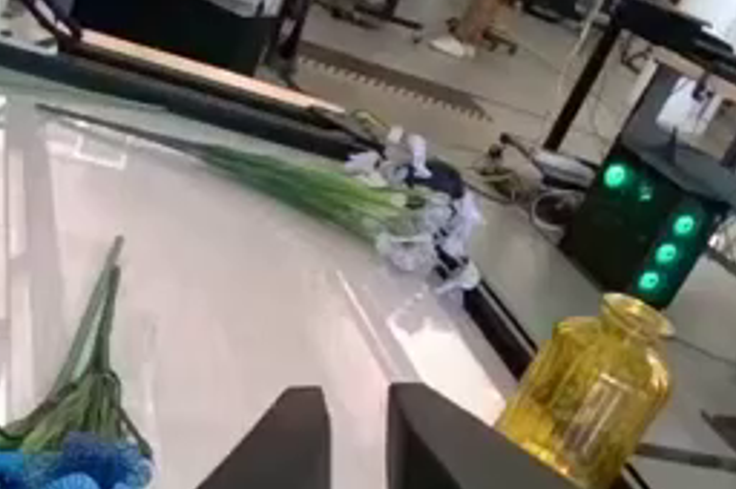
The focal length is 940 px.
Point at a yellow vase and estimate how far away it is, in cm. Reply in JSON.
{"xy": [587, 401], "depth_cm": 44.7}
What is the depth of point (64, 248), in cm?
51.0
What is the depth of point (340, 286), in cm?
60.4
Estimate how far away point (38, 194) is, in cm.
55.5
